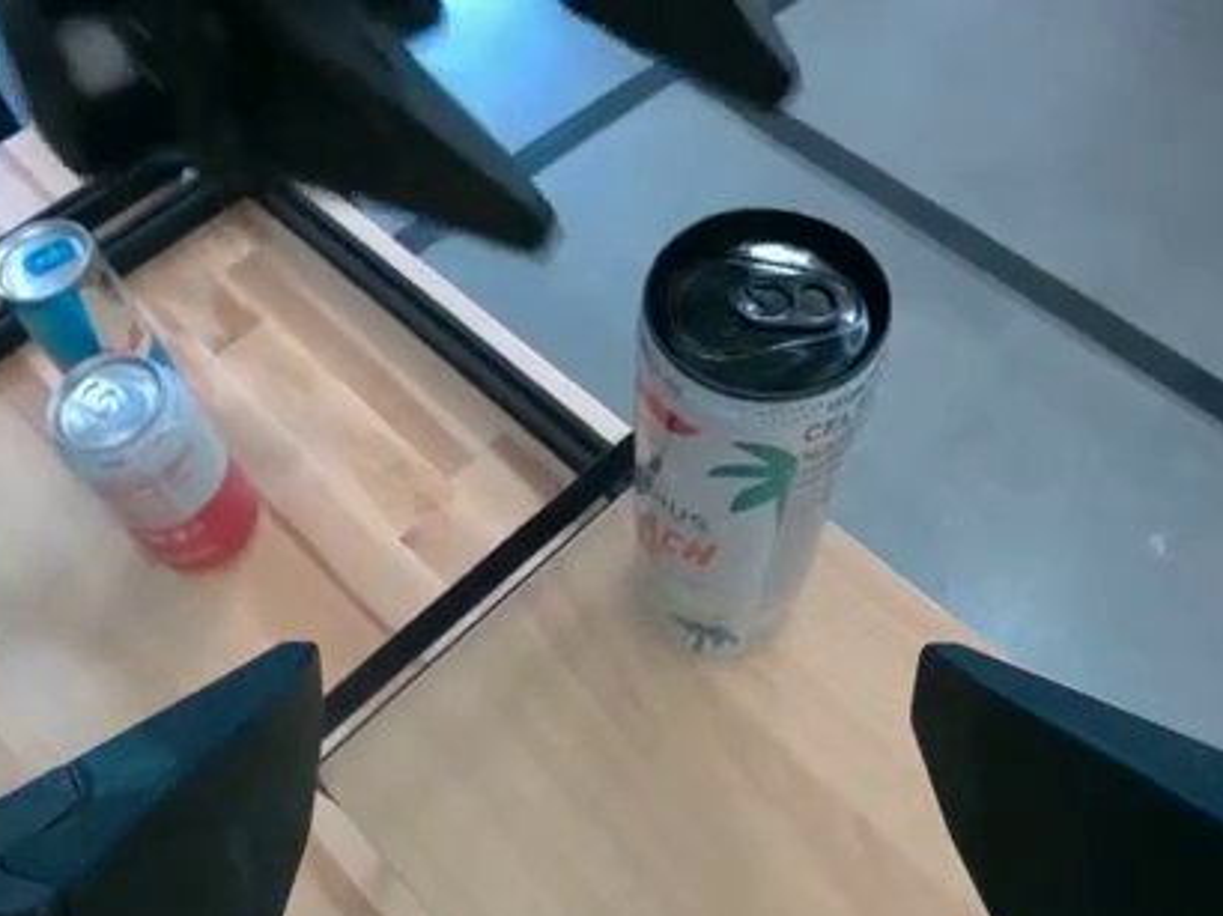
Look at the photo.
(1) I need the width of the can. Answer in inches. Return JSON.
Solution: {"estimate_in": 2.0}
